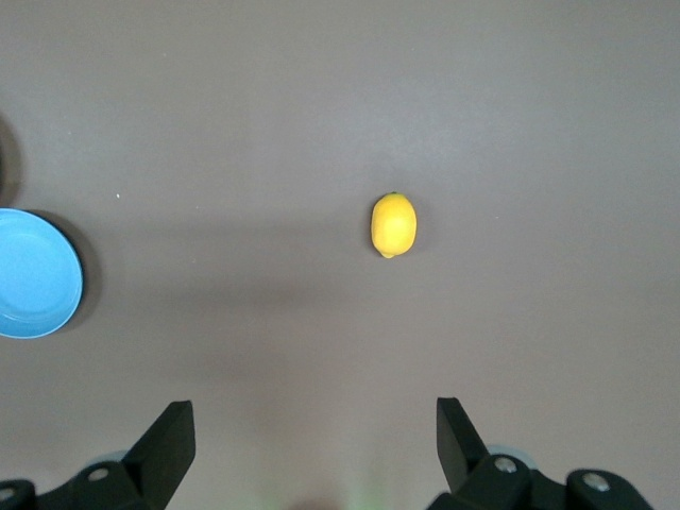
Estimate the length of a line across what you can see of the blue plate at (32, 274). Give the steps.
True size ≈ 18.3 cm
Edges: (41, 218), (41, 336)
Size in pixels = 336 − 218 = 118 px
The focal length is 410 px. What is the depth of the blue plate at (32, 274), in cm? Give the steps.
Depth = focal length × true size / size in pixels = 410 × 18.3 / 118 = 63.6 cm
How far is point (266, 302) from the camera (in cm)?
63.2
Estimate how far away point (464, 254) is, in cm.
61.2
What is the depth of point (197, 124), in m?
0.58
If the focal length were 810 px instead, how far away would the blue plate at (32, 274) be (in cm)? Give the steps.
Depth = focal length × true size / size in pixels = 810 × 18.3 / 118 = 125.6 cm
